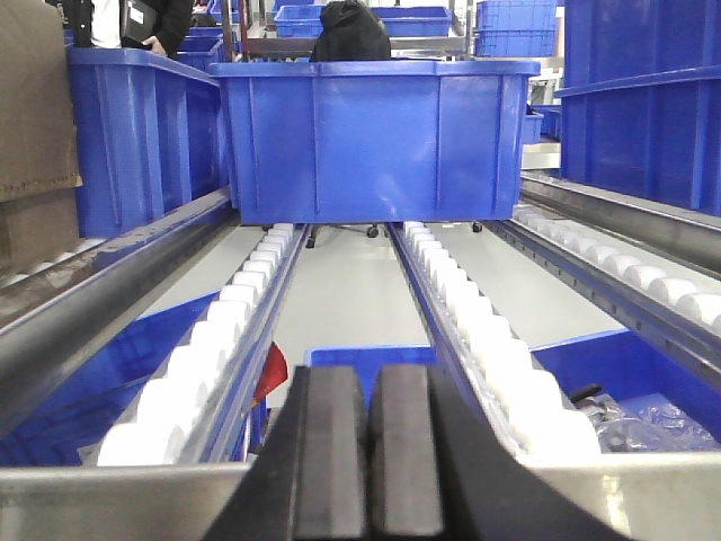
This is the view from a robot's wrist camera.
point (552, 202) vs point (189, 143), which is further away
point (552, 202)
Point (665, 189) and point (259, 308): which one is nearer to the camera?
point (259, 308)
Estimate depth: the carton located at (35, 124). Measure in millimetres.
422 millimetres
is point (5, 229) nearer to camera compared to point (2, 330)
no
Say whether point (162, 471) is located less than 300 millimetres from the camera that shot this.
yes
